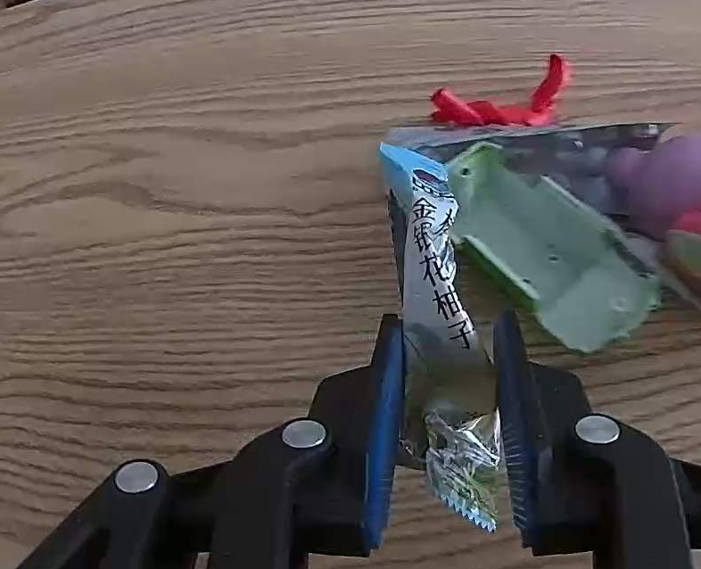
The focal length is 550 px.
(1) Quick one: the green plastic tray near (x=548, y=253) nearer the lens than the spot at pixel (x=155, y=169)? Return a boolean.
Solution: true
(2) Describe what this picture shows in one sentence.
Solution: A black two-jawed gripper is positioned around a slim packet with Chinese writing on a wood-grain surface, near a green plastic piece, a red ribbon-like strip and some purple and red items.
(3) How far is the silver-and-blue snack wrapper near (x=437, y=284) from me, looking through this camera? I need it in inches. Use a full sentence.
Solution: Relative to the camera, the silver-and-blue snack wrapper near (x=437, y=284) sits at a depth of 4.7 inches.
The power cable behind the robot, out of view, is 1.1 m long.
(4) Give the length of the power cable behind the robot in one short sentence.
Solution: The power cable is 1.1 m long.
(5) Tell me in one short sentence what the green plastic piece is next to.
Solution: The green plastic piece is next to the slim packet with Chinese writing.
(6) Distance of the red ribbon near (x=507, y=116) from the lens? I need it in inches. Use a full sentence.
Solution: The depth at the red ribbon near (x=507, y=116) is 7.9 inches.
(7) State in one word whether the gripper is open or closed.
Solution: Open
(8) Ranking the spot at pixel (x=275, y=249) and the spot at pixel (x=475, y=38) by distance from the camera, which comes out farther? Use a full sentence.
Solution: Measured from the camera, the farther of the spot at pixel (x=275, y=249) and the spot at pixel (x=475, y=38) is the spot at pixel (x=475, y=38).
